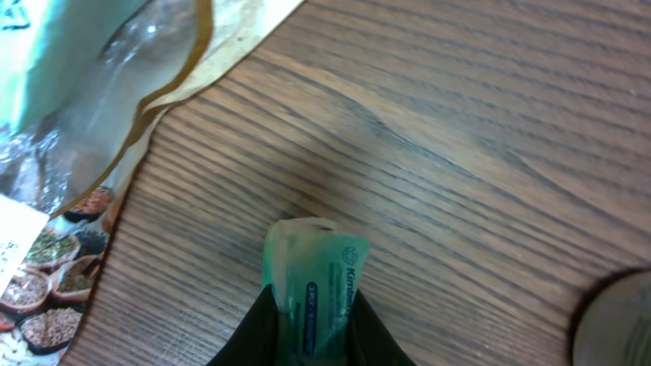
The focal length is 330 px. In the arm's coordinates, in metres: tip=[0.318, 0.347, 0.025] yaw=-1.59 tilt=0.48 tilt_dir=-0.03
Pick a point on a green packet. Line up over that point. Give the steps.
Green packet: at (315, 257)
Spot straight below the gripper: (321, 302)
Offset right in the picture ≈ -0.001 m
Offset up in the picture ≈ 0.016 m
Picture right, in the arm's axes = (cos(yaw), sin(yaw)) = (cos(-1.59), sin(-1.59)) = (-0.019, -1.000)
Picture up, in the arm's axes = (-sin(yaw), cos(yaw)) = (1.000, -0.019)
Move = offset right × picture right + offset up × picture up = -0.001 × (-0.019, -1.000) + 0.016 × (1.000, -0.019) = (0.016, 0.001) m
Target = tip + move = (0.318, 0.347) + (0.016, 0.001) = (0.334, 0.348) m
Distance to move = √(0.016² + 0.001²) = 0.016 m
Lined up already (within 0.02 m)? 0.016 < 0.02, so yes
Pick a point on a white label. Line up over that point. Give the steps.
White label: at (23, 222)
Spot straight below the gripper: (321, 302)
Offset right in the picture ≈ -0.089 m
Offset up in the picture ≈ 0.021 m
Picture right, in the arm's axes = (cos(yaw), sin(yaw)) = (cos(-1.59), sin(-1.59)) = (-0.019, -1.000)
Picture up, in the arm's axes = (-sin(yaw), cos(yaw)) = (1.000, -0.019)
Move = offset right × picture right + offset up × picture up = -0.089 × (-0.019, -1.000) + 0.021 × (1.000, -0.019) = (0.023, 0.089) m
Target = tip + move = (0.318, 0.347) + (0.023, 0.089) = (0.341, 0.436) m
Distance to move = √(0.023² + 0.089²) = 0.092 m
Lined up already (within 0.02 m)? 0.092 ≥ 0.02, so no
